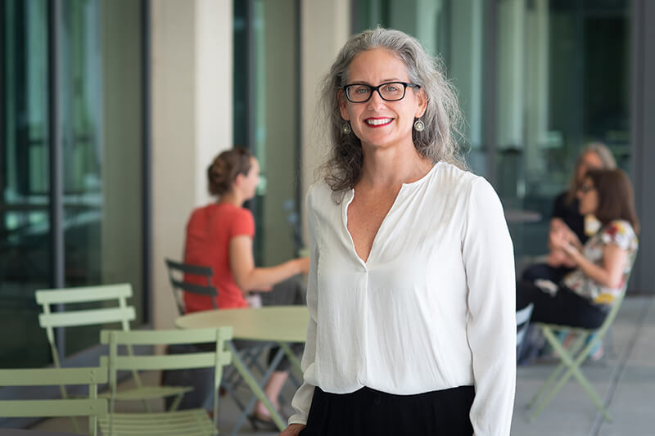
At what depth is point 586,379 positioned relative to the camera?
18.9ft

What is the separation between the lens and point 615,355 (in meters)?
6.57

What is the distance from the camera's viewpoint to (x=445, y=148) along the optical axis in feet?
6.63

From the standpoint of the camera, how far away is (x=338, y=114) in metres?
2.10

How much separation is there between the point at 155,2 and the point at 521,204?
604 cm

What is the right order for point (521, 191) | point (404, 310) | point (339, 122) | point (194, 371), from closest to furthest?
point (404, 310)
point (339, 122)
point (194, 371)
point (521, 191)

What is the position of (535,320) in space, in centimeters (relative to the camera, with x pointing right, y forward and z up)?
(120, 484, -59)

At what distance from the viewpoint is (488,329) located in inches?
70.0

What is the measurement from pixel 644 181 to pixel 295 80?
14.1ft

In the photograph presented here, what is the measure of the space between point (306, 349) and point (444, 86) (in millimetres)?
729

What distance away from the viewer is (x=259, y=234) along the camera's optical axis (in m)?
8.23

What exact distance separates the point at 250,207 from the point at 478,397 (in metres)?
6.26

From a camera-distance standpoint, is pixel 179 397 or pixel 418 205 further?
pixel 179 397

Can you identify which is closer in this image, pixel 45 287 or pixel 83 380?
pixel 83 380

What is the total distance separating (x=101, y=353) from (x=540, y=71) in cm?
746

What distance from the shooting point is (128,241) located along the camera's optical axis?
5.89 m

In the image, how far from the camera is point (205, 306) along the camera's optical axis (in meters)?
4.47

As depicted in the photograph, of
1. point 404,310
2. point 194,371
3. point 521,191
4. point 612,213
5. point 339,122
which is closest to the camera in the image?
point 404,310

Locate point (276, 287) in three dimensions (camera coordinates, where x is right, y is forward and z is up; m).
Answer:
(-0.33, 5.45, -0.45)

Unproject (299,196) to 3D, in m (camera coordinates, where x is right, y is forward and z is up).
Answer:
(-0.31, 9.23, 0.23)

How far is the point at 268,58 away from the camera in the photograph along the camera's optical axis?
8508 mm

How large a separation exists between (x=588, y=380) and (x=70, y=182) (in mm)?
3672

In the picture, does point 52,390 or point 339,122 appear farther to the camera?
point 52,390
